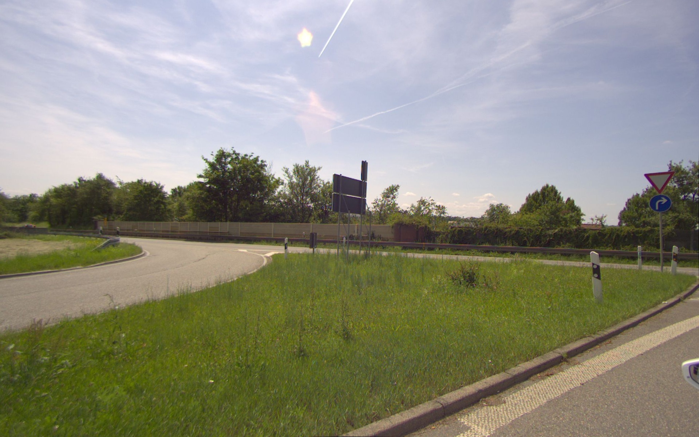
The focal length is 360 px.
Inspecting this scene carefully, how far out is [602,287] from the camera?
297 inches

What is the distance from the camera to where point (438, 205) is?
1438 inches

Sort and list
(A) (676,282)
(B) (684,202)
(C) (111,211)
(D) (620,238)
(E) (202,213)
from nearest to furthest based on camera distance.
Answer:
(A) (676,282), (D) (620,238), (B) (684,202), (E) (202,213), (C) (111,211)

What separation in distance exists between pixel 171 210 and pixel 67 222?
2839 cm

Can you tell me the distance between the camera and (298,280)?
28.8ft

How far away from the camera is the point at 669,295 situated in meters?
7.63

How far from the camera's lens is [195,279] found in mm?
10026

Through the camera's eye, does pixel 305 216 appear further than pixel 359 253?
Yes

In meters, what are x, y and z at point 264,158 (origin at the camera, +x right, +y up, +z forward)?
(-10.79, 7.43, 43.99)

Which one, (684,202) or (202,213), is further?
(202,213)

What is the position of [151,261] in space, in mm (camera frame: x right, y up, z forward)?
(-7906, -1515, 14117)

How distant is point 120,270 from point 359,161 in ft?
35.1

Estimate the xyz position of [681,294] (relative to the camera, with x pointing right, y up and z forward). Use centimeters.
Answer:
(745, -160, 810)

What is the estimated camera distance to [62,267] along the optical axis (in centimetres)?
1163

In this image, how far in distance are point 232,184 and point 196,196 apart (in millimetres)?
5108

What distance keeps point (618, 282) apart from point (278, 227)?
3215 cm

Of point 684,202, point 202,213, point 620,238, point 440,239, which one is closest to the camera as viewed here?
point 620,238

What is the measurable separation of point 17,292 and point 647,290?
12902 mm

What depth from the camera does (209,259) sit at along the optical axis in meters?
15.3

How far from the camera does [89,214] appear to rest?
65.2 m

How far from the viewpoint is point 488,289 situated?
7.17 m

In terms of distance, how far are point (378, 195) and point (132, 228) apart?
3595cm

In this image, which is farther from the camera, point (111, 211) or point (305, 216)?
point (111, 211)
